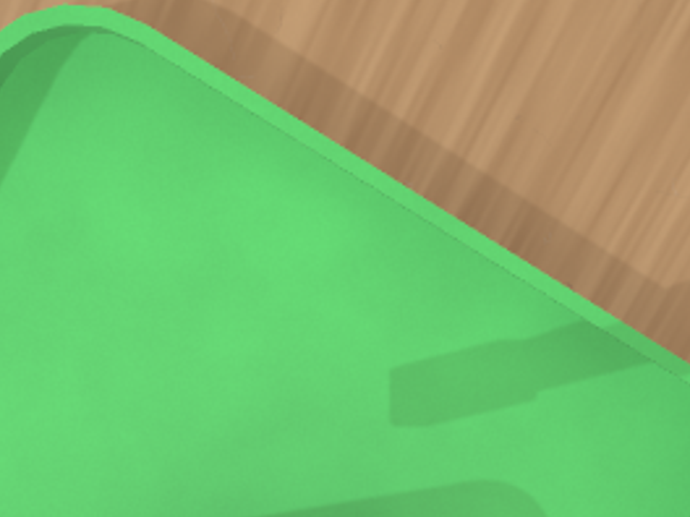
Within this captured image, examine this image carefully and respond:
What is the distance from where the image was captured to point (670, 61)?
179mm

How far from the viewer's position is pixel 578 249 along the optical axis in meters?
0.18

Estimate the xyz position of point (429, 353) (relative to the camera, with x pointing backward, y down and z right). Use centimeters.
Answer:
(-18.0, 2.1, 1.8)

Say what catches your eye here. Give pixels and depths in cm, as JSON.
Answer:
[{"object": "tray", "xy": [241, 392], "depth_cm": 17.6}]

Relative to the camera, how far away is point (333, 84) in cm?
17.2

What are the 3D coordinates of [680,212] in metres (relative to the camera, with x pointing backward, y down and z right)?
(-0.184, -0.009, 0.070)

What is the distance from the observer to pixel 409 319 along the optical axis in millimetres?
178

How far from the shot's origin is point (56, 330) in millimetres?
170

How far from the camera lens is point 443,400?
0.595 ft

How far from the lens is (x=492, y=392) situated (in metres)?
0.18

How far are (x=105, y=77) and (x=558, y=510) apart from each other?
0.14 meters

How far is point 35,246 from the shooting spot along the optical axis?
167 mm

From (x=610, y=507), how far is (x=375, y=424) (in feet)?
0.19
